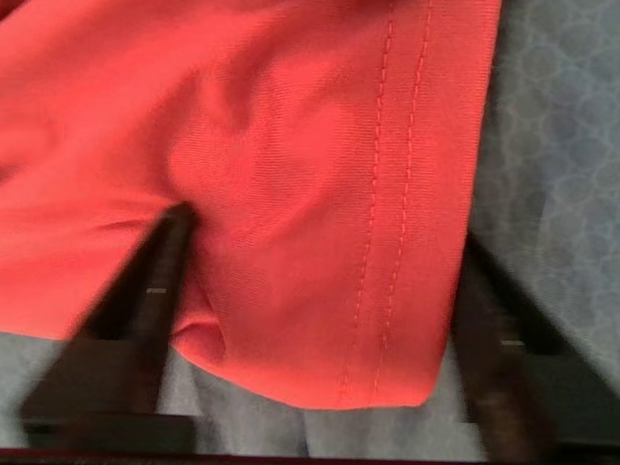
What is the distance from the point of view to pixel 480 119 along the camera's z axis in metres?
0.100

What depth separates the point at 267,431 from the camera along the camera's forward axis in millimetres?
135

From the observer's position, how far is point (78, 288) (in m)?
0.116

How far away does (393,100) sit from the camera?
0.333 ft

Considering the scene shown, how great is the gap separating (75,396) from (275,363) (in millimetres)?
52

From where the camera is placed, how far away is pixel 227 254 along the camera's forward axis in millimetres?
105

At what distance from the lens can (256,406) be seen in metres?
0.134

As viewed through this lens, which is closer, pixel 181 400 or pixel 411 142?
pixel 411 142

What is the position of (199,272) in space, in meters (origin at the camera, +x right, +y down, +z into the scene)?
(-0.029, 0.010, 0.107)

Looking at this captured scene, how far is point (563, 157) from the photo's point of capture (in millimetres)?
106

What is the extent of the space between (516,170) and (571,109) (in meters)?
0.018

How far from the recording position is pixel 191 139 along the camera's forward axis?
102 millimetres

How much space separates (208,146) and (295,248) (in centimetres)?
3.3

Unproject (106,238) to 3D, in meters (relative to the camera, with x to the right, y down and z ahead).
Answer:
(-0.057, 0.002, 0.113)

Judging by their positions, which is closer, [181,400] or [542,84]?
[542,84]

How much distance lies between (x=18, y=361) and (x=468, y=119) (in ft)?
0.569

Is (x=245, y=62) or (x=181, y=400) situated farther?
(x=181, y=400)

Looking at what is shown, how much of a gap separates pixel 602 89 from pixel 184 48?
0.097 m

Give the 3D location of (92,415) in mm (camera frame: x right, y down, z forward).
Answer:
(-33, 27, 60)

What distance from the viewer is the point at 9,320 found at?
122 millimetres
